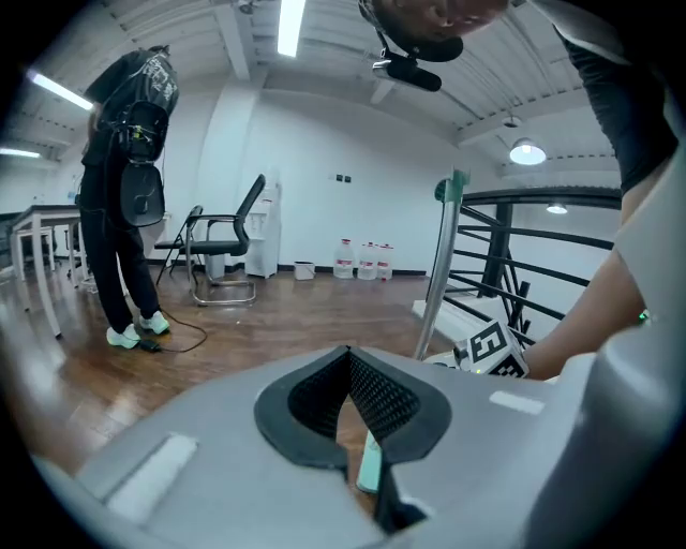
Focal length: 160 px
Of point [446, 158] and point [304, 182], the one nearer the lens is point [304, 182].
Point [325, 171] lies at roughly 6ft from the camera.
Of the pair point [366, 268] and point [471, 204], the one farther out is point [366, 268].
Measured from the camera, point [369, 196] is 7ft away.
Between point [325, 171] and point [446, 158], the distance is 7ft.
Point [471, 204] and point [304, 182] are 6ft apart.
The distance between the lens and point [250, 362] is 2ft.
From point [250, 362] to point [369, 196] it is 7ft.
